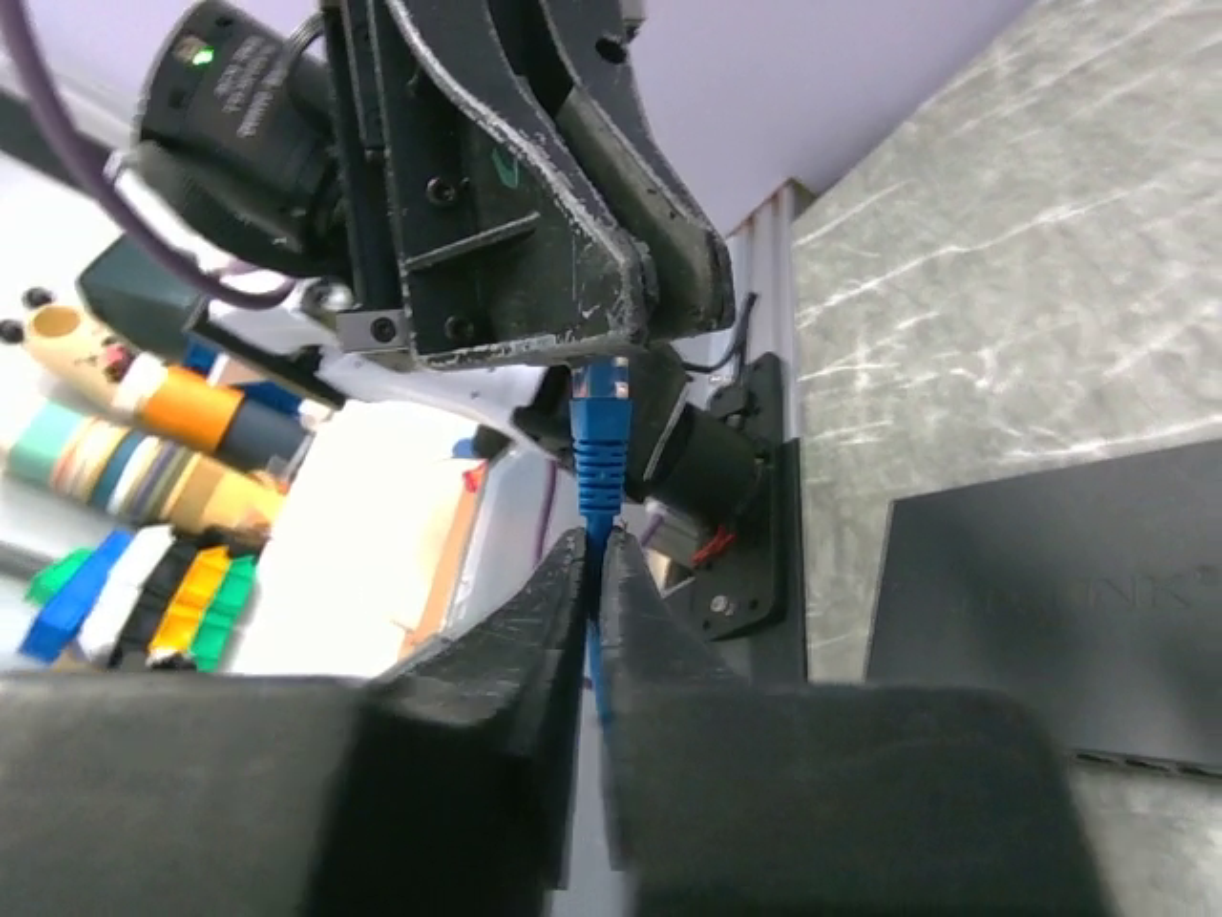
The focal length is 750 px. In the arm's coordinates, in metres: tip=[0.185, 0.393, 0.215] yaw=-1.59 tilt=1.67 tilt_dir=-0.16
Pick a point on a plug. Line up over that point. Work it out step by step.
Plug: at (598, 430)
Going straight down, the gripper lands at: (1147, 818)
Error right in the picture: about 0.019 m, ignoring height (the point only appears left of the landing spot because of the viewpoint)
Error up in the picture: about 0.007 m
Picture right, in the arm's axes = (cos(yaw), sin(yaw)) = (cos(-1.59), sin(-1.59)) = (-0.019, -1.000)
Picture up, in the arm's axes = (-sin(yaw), cos(yaw)) = (1.000, -0.019)
Move = error right * picture right + error up * picture up = 0.019 * (-0.019, -1.000) + 0.007 * (1.000, -0.019) = (0.007, -0.019) m
New position = tip + move = (0.185, 0.393) + (0.007, -0.019) = (0.192, 0.374) m
Length of the move = sqrt(0.007^2 + (-0.019)^2) = 0.02025 m
Lined up before moving (within 0.02 m)? 0.02025 >= 0.02, so no
